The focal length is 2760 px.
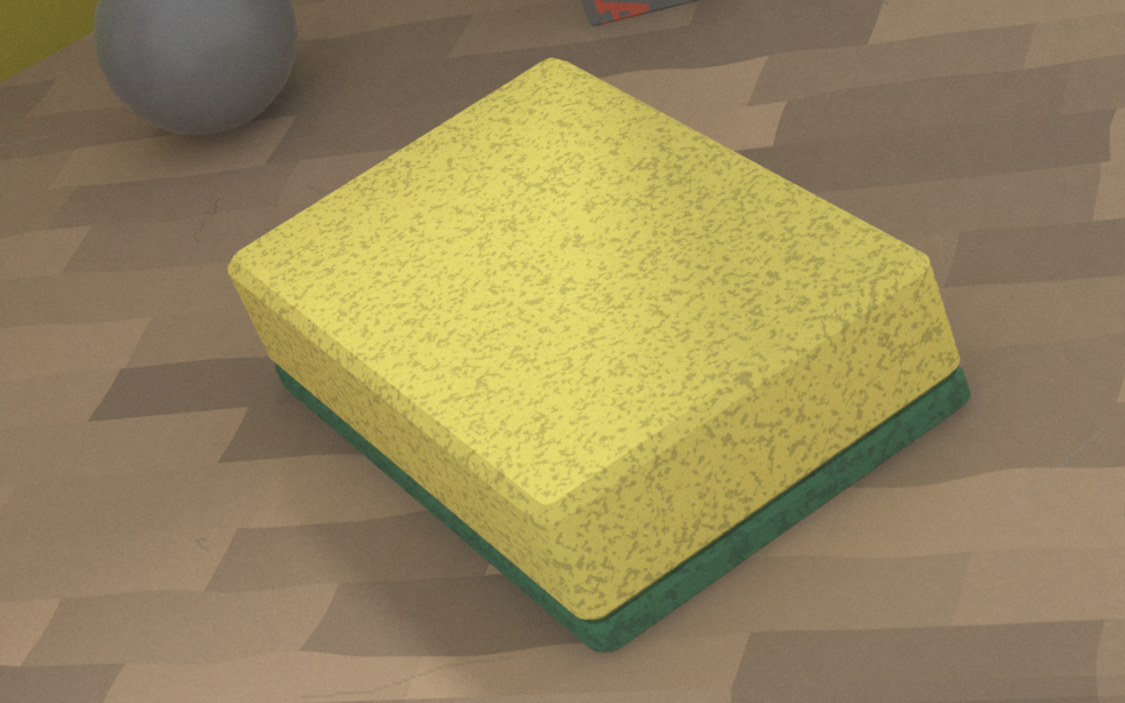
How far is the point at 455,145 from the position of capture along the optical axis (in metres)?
0.49

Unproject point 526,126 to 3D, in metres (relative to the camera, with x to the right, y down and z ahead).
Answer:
(-0.006, -0.040, 0.490)

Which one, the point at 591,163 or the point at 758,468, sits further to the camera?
the point at 591,163

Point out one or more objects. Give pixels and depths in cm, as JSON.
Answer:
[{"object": "sponge", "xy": [601, 344], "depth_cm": 42.9}]

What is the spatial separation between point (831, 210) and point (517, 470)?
0.07 metres

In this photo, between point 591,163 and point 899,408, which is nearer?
point 899,408

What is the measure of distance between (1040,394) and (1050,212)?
0.05 meters

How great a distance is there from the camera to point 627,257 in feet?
1.46

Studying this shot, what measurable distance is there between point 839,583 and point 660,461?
3.3 centimetres

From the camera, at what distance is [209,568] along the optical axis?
1.532 feet

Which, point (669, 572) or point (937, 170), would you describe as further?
point (937, 170)

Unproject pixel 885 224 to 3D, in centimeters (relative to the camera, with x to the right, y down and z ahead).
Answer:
(5.7, -2.2, 48.2)

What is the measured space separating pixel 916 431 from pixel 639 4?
0.17 m

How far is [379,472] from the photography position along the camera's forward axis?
47.3 cm

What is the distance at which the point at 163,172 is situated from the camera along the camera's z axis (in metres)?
0.58

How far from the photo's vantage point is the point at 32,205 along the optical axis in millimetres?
592

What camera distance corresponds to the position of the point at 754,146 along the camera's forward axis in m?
0.52

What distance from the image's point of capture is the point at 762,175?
0.45m
